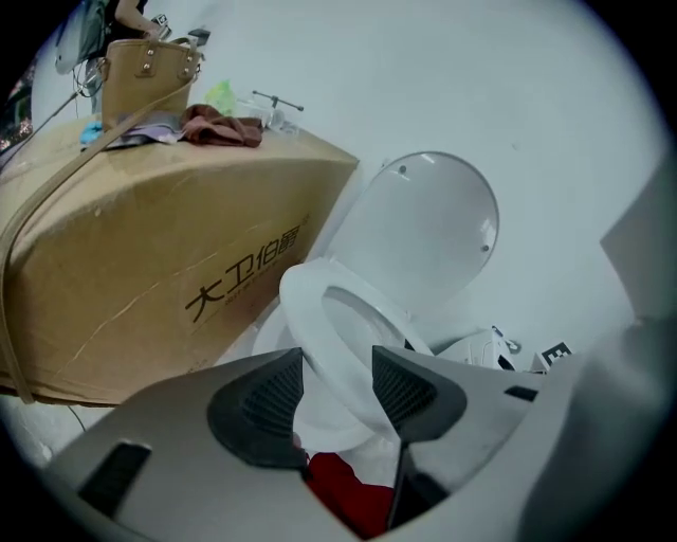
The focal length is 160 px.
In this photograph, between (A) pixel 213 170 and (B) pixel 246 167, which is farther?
(B) pixel 246 167

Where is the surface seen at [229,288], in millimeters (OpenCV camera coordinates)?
(-222, 36, 289)

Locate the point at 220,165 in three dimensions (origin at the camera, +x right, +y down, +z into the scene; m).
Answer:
(-0.114, -0.102, 0.118)

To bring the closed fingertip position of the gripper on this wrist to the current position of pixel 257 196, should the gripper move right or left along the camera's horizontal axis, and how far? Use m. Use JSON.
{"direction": "left", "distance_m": 0.123}

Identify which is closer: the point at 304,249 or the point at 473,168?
the point at 473,168

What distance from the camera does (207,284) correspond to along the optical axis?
0.719 ft

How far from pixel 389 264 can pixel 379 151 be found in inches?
15.38

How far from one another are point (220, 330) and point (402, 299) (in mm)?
517

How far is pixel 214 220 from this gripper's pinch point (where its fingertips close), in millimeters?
199

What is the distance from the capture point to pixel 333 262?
0.451 metres

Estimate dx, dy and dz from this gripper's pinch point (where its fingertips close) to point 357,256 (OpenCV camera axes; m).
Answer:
(0.044, -0.091, 0.320)

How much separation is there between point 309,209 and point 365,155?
299 mm

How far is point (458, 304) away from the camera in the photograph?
2.153 ft

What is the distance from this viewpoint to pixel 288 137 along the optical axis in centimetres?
34.4

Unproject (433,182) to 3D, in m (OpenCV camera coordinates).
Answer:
(0.205, -0.190, 0.290)

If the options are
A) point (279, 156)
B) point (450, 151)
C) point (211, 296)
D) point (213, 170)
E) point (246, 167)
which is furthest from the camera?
point (450, 151)

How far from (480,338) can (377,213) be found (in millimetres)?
831

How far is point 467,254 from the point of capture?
1.083ft

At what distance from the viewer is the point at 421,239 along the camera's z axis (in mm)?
355

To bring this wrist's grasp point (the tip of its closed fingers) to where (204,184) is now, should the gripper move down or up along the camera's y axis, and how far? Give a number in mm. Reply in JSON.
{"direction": "up", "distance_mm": 136}

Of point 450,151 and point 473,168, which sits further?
point 450,151

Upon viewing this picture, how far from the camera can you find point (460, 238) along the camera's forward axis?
32.1 centimetres

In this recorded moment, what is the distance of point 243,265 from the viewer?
29.6 centimetres

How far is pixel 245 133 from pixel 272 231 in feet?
0.619

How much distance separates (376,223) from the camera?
37.2 centimetres

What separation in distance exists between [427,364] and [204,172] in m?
0.215

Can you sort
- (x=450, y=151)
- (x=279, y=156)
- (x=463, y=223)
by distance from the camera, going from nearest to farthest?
(x=279, y=156) → (x=463, y=223) → (x=450, y=151)
